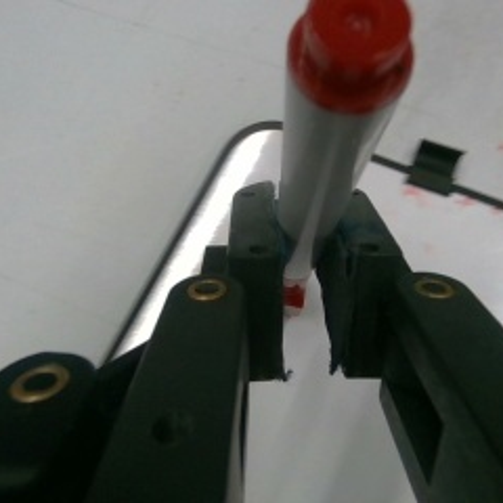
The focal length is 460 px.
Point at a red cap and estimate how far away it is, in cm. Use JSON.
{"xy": [351, 57], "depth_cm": 4.7}
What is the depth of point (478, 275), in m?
0.152
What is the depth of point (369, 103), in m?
0.052
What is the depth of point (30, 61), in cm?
19.7
